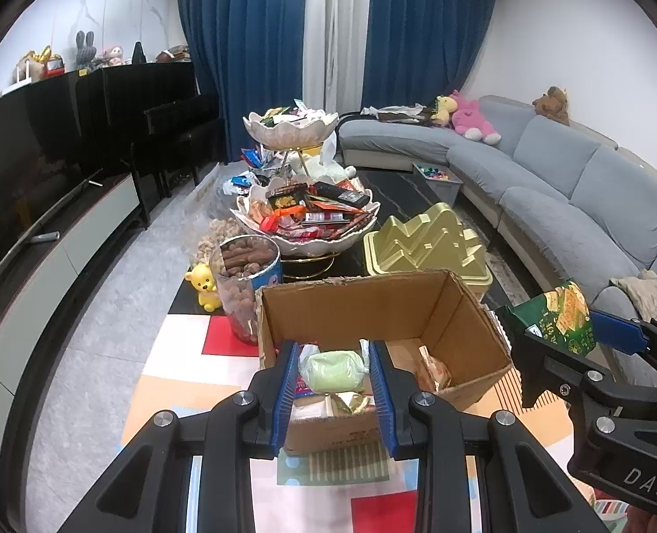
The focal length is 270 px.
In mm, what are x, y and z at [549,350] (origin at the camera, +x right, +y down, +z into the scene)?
(91, 34, 81)

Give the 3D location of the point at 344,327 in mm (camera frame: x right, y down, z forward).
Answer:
(21, 78, 342)

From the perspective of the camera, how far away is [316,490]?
236 millimetres

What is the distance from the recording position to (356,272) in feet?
1.775

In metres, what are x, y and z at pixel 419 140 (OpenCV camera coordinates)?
(0.615, -0.868, 1.650)

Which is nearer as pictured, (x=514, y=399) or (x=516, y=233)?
(x=514, y=399)

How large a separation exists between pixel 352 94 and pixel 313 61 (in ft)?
1.593

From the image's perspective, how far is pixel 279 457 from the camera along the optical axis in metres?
0.268

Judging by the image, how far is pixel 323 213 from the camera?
0.472 m

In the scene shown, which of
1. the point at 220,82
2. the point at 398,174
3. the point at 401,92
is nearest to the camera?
the point at 398,174

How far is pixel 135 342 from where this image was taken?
830 millimetres

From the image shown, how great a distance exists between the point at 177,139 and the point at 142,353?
1.445 metres

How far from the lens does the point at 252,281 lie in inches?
12.59

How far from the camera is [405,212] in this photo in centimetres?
74.6

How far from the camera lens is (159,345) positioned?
382 millimetres

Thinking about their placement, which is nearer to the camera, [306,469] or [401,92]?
[306,469]

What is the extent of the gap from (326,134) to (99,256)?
126.3 centimetres

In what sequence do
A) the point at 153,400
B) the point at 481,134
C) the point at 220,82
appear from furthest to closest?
the point at 220,82 > the point at 481,134 > the point at 153,400

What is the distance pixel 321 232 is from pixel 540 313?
403mm

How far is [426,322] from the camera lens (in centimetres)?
37.4

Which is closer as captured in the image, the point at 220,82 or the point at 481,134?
the point at 481,134

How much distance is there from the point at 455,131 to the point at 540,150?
794 millimetres

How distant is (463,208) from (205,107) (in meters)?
2.184
